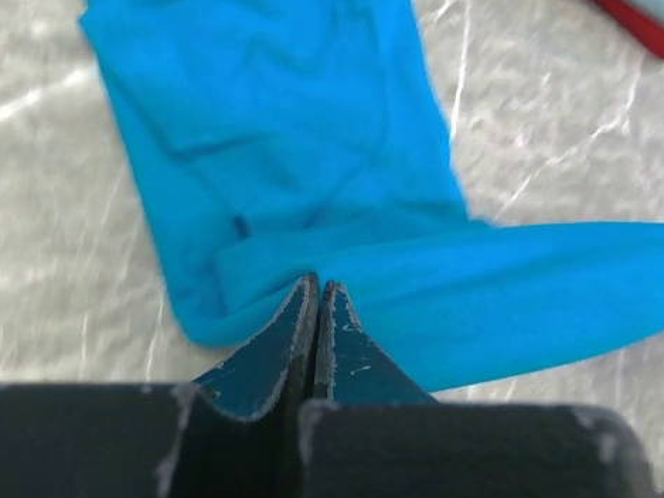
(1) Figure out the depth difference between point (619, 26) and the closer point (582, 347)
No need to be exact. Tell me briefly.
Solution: Looks like 0.35 m.
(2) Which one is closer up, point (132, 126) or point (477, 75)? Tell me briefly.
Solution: Point (132, 126) is closer to the camera.
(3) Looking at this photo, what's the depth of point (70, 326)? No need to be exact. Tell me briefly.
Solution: Its depth is about 0.24 m.
